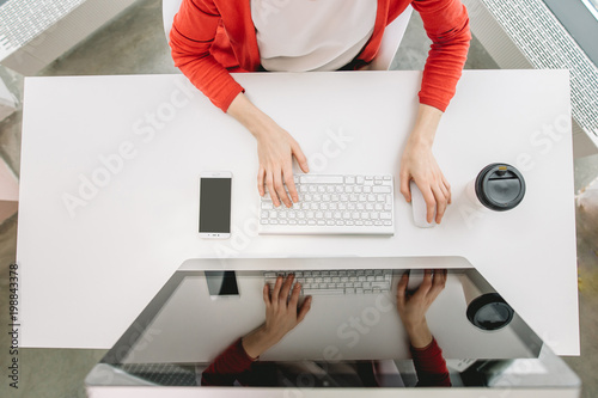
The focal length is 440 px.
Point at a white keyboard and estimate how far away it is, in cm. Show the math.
Position in the image: (333, 207)
Edges: (260, 214), (392, 200)
Apparent span = sqrt((392 - 260)^2 + (214 - 200)^2) = 133 px
Real span: about 28.1 cm
Depth = focal length * real span / apparent span = 440 * 28.1 / 133 = 93.0 cm
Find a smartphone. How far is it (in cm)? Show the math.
Position in the image: (215, 204)
Edges: (214, 237), (215, 171)
Apparent span = sqrt((215 - 214)^2 + (237 - 171)^2) = 66 px
Real span: about 14.1 cm
Depth = focal length * real span / apparent span = 440 * 14.1 / 66 = 94.0 cm
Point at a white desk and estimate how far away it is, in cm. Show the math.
Position in the image: (315, 104)
Edges: (23, 200), (568, 176)
Apparent span = sqrt((568 - 23)^2 + (200 - 176)^2) = 546 px
Real span: about 119.0 cm
Depth = focal length * real span / apparent span = 440 * 119.0 / 546 = 95.9 cm
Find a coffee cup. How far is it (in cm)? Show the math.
Position in the image: (498, 188)
Edges: (467, 191), (524, 183)
Apparent span = sqrt((524 - 467)^2 + (191 - 183)^2) = 58 px
Real span: about 11.4 cm
Depth = focal length * real span / apparent span = 440 * 11.4 / 58 = 86.5 cm
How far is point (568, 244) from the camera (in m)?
0.93
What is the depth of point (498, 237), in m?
0.93
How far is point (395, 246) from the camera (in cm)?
92.4
